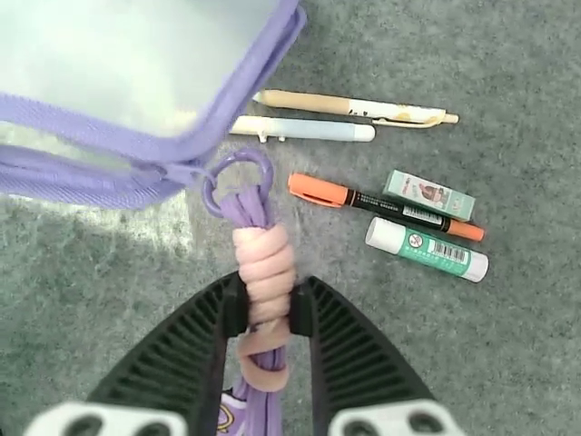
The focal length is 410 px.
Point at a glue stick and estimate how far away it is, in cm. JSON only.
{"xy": [427, 250], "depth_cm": 26.9}
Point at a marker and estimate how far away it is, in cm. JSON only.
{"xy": [381, 205], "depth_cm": 27.7}
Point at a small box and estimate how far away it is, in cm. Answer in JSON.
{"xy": [428, 194], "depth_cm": 27.1}
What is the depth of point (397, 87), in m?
0.290
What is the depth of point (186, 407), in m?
0.080
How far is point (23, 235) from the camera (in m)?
0.275
